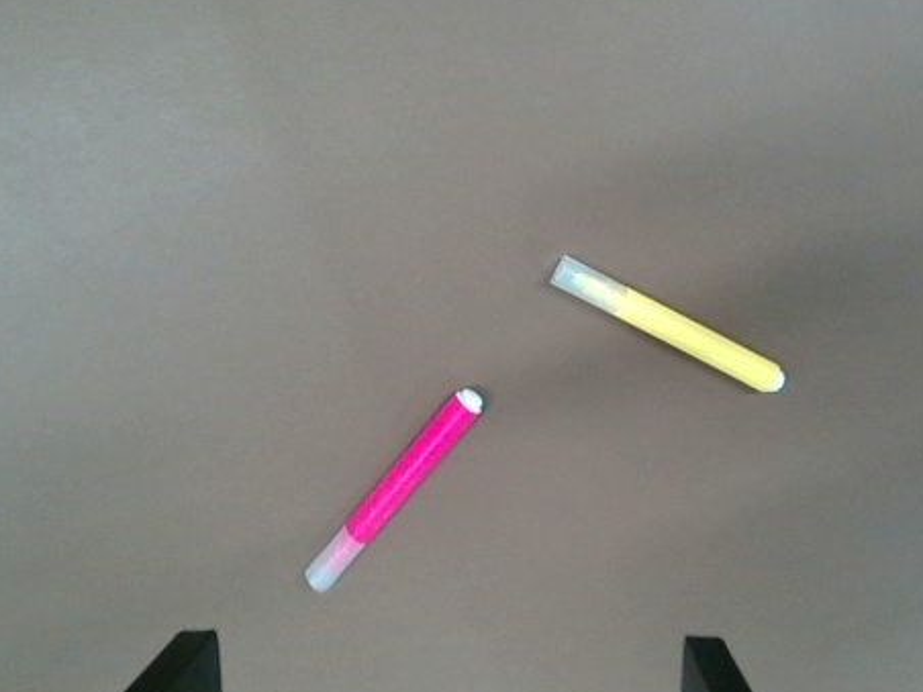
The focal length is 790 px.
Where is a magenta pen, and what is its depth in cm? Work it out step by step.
Location: (454, 419)
Edges: (310, 586), (477, 393)
Span in pixels = sqrt((477 - 310)^2 + (586 - 393)^2) = 255 px
Real span ≈ 13.8 cm
Depth = focal length * real span / span in pixels = 790 * 13.8 / 255 = 42.8 cm
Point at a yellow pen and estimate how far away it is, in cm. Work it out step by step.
Location: (585, 282)
Edges: (556, 268), (783, 385)
Span in pixels = sqrt((783 - 556)^2 + (385 - 268)^2) = 255 px
Real span ≈ 13.3 cm
Depth = focal length * real span / span in pixels = 790 * 13.3 / 255 = 41.2 cm
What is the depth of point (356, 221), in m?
0.371
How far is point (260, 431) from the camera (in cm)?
39.5
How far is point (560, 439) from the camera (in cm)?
41.3
